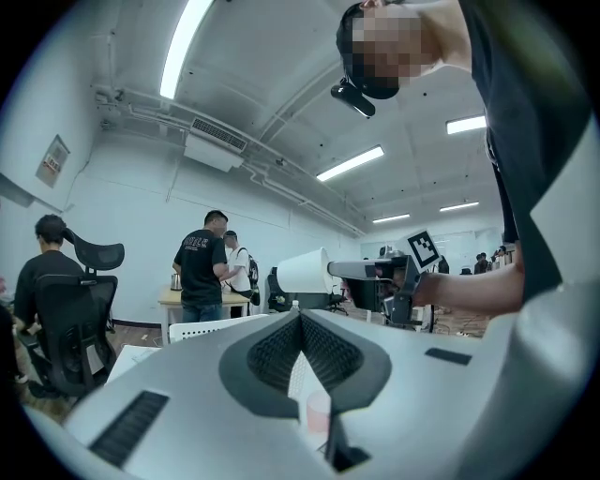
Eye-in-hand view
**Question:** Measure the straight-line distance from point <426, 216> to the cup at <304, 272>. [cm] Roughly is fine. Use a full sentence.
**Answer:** As the crow flies, point <426, 216> to the cup at <304, 272> is 650cm.

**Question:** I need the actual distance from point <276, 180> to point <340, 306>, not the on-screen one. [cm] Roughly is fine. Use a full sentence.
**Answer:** The actual distance between point <276, 180> and point <340, 306> is close to 405cm.

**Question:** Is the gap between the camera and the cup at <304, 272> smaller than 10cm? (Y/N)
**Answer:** N.

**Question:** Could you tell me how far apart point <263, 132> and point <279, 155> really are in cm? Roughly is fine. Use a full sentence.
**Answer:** The real-world distance between point <263, 132> and point <279, 155> is approximately 47cm.

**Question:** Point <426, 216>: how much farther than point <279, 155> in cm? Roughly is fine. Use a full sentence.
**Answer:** Seen from the camera, point <426, 216> lies further off than point <279, 155> by about 223cm.

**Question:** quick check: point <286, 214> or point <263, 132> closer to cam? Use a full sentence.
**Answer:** Out of point <286, 214> and point <263, 132>, closest to the camera is point <263, 132>.

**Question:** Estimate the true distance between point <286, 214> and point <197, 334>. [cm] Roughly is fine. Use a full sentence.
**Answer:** The distance from point <286, 214> to point <197, 334> is 337cm.

